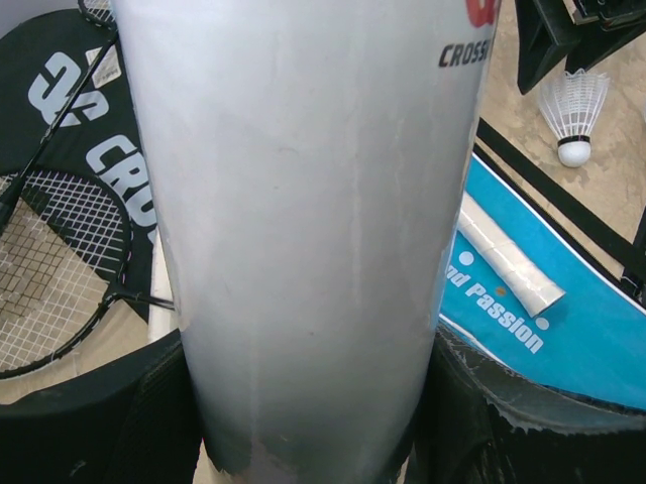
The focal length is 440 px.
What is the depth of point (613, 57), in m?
0.45
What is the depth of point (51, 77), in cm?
49.6
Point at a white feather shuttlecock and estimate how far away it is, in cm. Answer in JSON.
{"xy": [571, 98], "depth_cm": 41.3}
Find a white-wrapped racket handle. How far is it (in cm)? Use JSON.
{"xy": [532, 286], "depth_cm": 32.7}
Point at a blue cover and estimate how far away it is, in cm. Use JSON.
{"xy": [595, 348], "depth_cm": 31.8}
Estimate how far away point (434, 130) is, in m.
0.06
